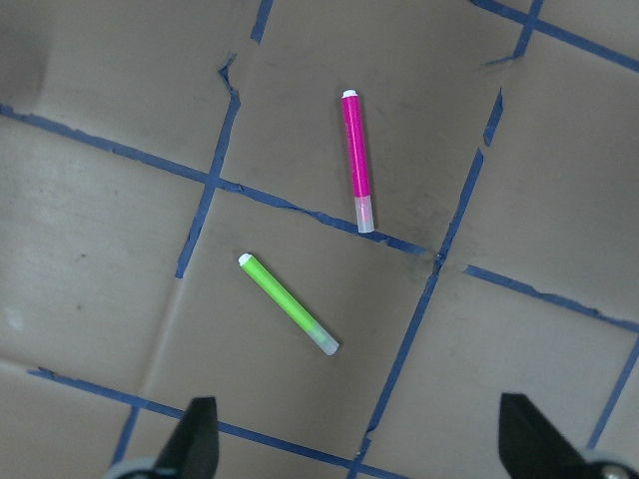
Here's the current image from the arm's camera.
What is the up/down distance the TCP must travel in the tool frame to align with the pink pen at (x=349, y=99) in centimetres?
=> 16.3cm up relative to the gripper axis.
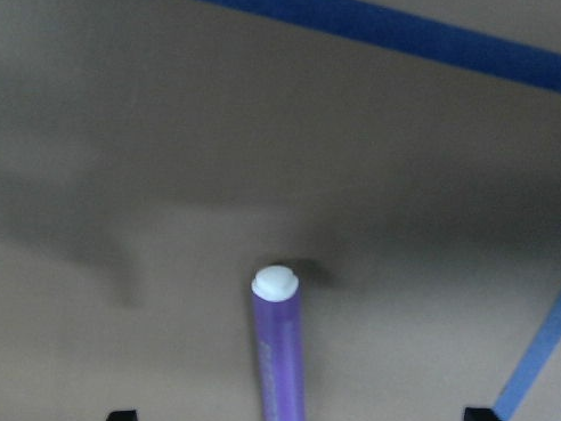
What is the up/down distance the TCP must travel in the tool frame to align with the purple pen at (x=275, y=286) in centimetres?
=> 3.7cm up relative to the gripper axis.
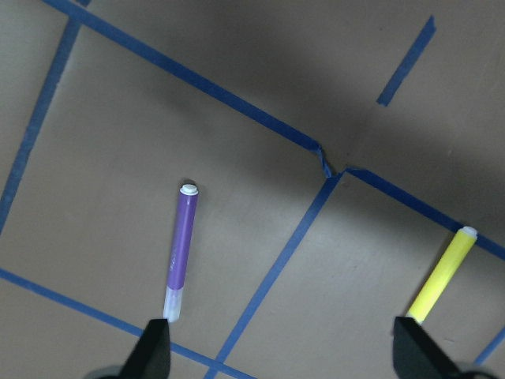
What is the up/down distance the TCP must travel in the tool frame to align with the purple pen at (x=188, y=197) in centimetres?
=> 3.7cm up relative to the gripper axis.
